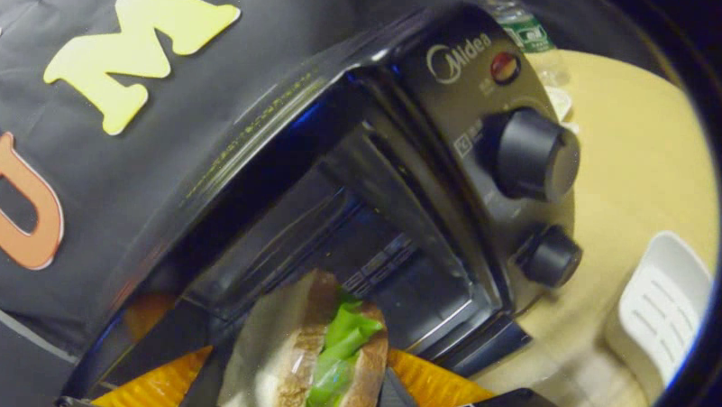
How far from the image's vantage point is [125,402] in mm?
54

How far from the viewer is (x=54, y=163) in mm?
318

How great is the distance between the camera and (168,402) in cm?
6.5

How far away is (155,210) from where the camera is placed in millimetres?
430

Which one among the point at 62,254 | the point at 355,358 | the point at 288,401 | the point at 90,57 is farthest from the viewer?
the point at 62,254

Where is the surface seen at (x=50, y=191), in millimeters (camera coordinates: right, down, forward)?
(-600, -56, 327)

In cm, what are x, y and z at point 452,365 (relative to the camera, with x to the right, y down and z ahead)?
(8.3, 13.9, 19.2)

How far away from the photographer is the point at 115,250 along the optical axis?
0.420 metres

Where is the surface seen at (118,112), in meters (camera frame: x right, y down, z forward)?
(-0.398, -0.203, 0.353)

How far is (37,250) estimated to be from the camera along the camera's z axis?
0.335 meters

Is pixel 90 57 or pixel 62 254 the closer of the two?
pixel 90 57

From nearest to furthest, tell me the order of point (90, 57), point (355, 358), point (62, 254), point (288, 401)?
point (288, 401) < point (355, 358) < point (90, 57) < point (62, 254)

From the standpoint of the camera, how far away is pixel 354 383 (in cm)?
9.7

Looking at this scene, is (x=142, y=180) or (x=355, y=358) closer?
(x=355, y=358)

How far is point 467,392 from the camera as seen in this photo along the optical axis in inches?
3.50

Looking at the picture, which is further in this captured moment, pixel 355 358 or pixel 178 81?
pixel 178 81

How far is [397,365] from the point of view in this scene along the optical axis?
0.116m

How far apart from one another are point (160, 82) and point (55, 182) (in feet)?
1.042

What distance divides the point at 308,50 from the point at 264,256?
42.0 cm

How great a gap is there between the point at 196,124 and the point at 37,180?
0.385 m

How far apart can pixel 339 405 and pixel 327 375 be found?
1.7 centimetres

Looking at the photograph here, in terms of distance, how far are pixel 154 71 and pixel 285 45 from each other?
0.234 m

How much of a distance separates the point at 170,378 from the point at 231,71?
497mm
